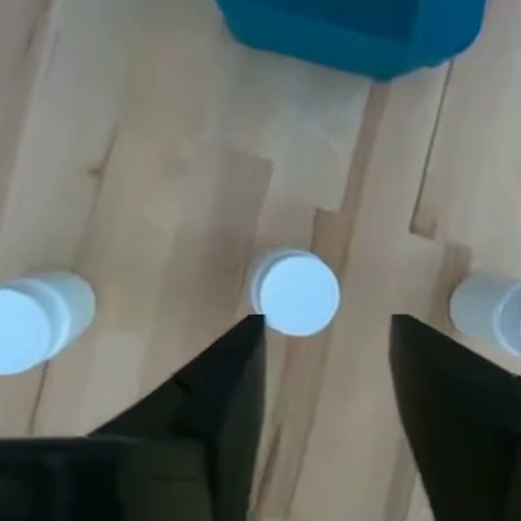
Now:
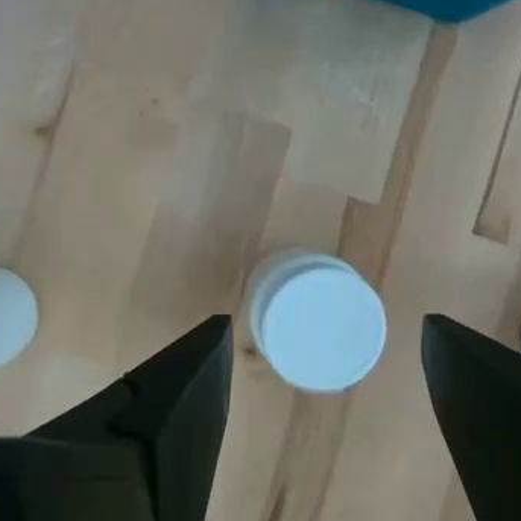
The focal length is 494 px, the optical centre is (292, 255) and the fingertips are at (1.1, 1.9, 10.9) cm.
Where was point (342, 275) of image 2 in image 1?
[308, 261]
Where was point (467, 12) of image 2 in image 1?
[396, 74]
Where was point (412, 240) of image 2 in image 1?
[365, 238]
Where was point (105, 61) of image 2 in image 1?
[138, 118]
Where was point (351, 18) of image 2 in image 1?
[314, 81]
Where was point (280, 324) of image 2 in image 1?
[272, 293]
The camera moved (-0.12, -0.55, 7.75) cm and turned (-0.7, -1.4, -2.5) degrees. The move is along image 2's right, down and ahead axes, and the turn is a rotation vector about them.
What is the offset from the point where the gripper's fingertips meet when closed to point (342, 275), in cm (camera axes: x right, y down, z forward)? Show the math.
Same point in image 1: (308, 261)
Lens distortion: small
With the camera's turn undone = (308, 261) rotated by (0.7, 1.4, 2.5) degrees = (320, 256)
Disparity in x = 320 − 342 = -22 px
Pixels from centre = 320 − 292 = 28 px
Depth = (focal length × move right − pixels from centre × move ahead) / disparity = (494 × (-0.12) − 28 × 7.75) / (-22) = (-59.28 − 217) / (-22) = -276.28 / (-22) = 12.6 cm
Right of the camera = (x − centre x) × depth / focal length = (342 − 292) × 12.6 / 494 = 1.3 cm
Down from the camera = (y − centre y) × depth / focal length = (275 − 255) × 12.6 / 494 = 0.5 cm
Offset = (right, down, depth) − fingertips = (1.3, 0.5, 12.6) − (1.1, 1.9, 10.9) = (0.2, -1.4, 1.7) cm
Between the fingers? no
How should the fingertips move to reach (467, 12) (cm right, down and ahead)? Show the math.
Same point in image 1: (396, 74)
Lens distortion: small
With the camera's turn undone = (396, 74) rotated by (0.7, 1.4, 2.5) degrees = (417, 71)
Disparity in y = 71 − 12 = 59 px
Pixels from centre = 71 − 255 = -184 px
Depth = (focal length × move down − pixels from centre × move ahead) / disparity = (494 × (-0.55) − (-184) × 7.75) / 59 = (-271.7 − (-1426)) / 59 = 1154.3 / 59 = 19.6 cm
Right of the camera = (x − centre x) × depth / focal length = (467 − 292) × 19.6 / 494 = 6.9 cm
Down from the camera = (y − centre y) × depth / focal length = (12 − 255) × 19.6 / 494 = -9.6 cm
Offset = (right, down, depth) − fingertips = (6.9, -9.6, 19.6) − (1.1, 1.9, 10.9) = (5.8, -11.5, 8.7) cm
Between the fingers? no
